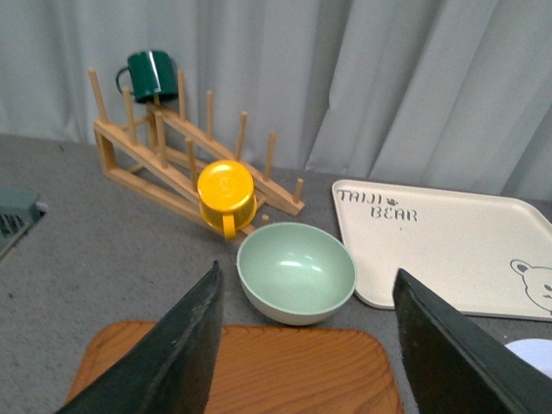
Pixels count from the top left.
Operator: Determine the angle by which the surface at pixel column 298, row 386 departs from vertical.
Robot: 88 deg
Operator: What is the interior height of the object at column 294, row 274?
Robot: 0.050 m
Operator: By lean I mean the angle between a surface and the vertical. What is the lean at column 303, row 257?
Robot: 38 deg
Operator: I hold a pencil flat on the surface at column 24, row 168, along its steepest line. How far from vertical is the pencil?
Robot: 90 deg
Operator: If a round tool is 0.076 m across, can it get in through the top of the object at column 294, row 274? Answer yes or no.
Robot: Yes
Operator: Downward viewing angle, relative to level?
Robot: 36 deg
